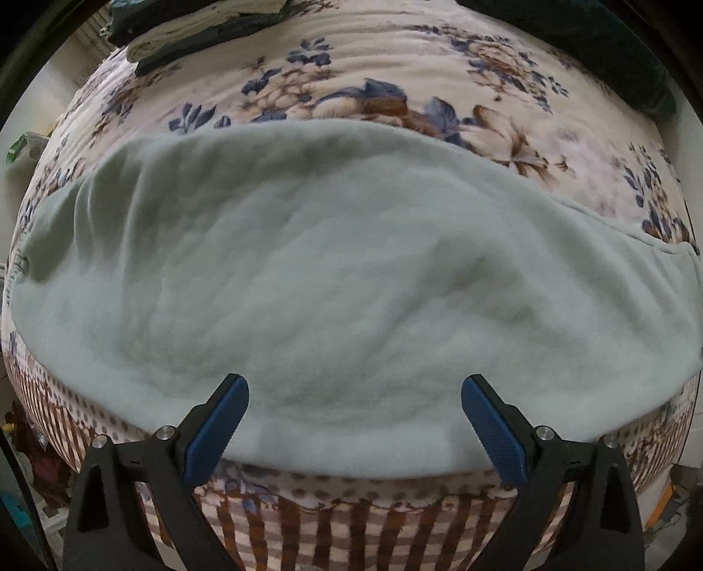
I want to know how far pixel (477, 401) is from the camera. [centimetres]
I'd say 9.4 cm.

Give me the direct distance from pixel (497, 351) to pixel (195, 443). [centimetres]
approx 15.6 cm

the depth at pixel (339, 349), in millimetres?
141 mm.

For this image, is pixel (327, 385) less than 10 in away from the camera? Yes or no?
yes

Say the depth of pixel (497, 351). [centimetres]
The camera is 14.3 cm from pixel (497, 351).

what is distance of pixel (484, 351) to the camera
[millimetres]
Approximately 143 mm.

